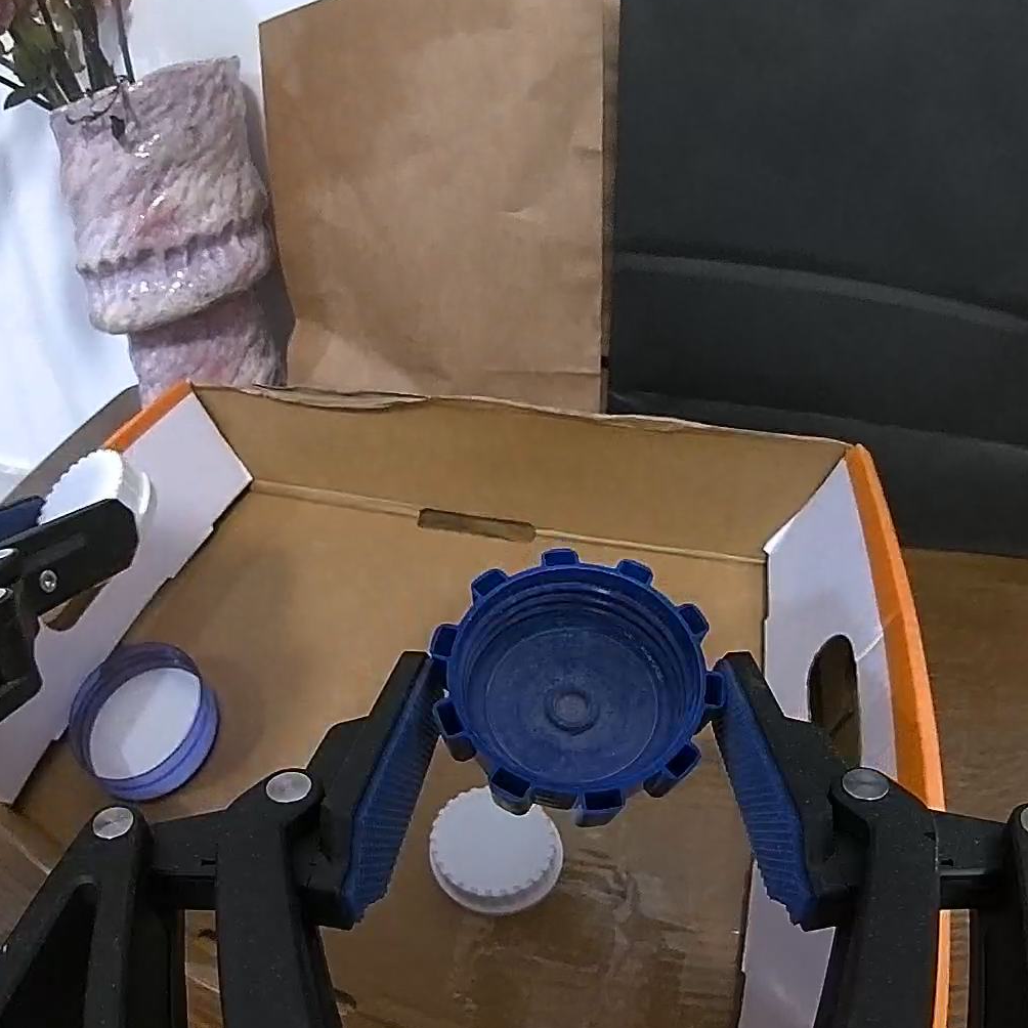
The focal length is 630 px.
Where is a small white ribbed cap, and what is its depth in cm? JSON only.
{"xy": [496, 851], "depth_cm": 16.0}
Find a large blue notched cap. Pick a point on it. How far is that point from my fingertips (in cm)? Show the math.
Where the fingertips would meet: at (583, 672), depth ≈ 12.9 cm
Large blue notched cap: at (576, 686), depth ≈ 11.5 cm
Ahead = object depth - fingertip depth = 11.5 - 12.9 = -1.4 cm
Right of the fingertips ≈ -0.1 cm
Down from the fingertips ≈ -0.1 cm
Distance = √(ahead² + right² + down²) = √((-1.4)² + (-0.1)² + (-0.1)²) = 1.4 cm
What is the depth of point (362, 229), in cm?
29.6
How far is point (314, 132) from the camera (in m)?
0.277
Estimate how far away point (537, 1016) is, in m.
0.133
